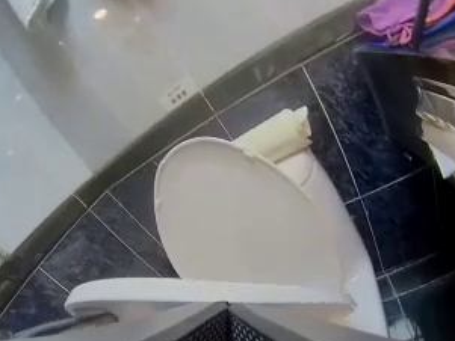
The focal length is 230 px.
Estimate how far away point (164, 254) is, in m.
0.824
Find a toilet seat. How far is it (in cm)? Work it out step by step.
Pixel: (233, 222)
Endpoints: (154, 205), (323, 217)
Apparent size = sqrt((323 - 154)**2 + (217 - 205)**2) = 169 px
Physical size ~ 32.6 cm
Distance from the camera = focal length * physical size / apparent size = 230 * 32.6 / 169 = 44.4 cm
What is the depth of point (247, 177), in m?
0.390
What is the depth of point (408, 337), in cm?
54.3
